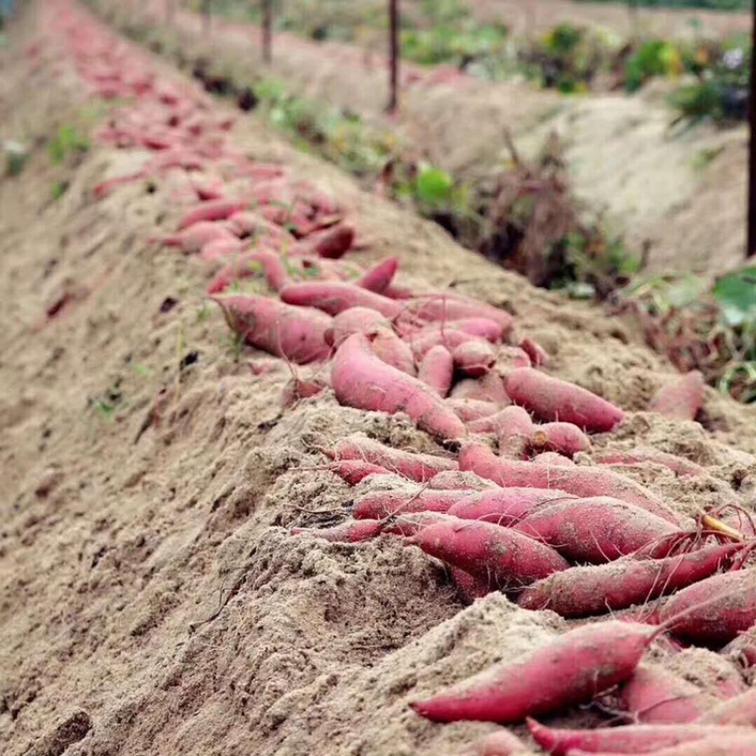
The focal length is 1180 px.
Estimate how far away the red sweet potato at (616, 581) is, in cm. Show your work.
Edge pixels: (517, 601), (721, 568)
Actual size ≈ 35.3 cm
Apparent size = √((721 − 517)² + (601 − 568)²) = 207 px
Depth = focal length × actual size / apparent size = 1180 × 35.3 / 207 = 201.2 cm
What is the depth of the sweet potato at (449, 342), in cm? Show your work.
Edge pixels: (413, 354), (474, 335)
Actual size ≈ 18.1 cm
Apparent size = √((474 − 413)² + (354 − 335)²) = 64 px
Depth = focal length × actual size / apparent size = 1180 × 18.1 / 64 = 333.7 cm
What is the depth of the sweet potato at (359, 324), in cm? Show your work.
Edge pixels: (325, 337), (390, 322)
Actual size ≈ 18.8 cm
Apparent size = √((390 − 325)² + (337 − 322)²) = 67 px
Depth = focal length × actual size / apparent size = 1180 × 18.8 / 67 = 331.1 cm
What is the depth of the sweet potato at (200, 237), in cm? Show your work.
Edge pixels: (154, 240), (236, 237)
Actual size ≈ 34.3 cm
Apparent size = √((236 − 154)² + (240 − 237)²) = 82 px
Depth = focal length × actual size / apparent size = 1180 × 34.3 / 82 = 493.6 cm
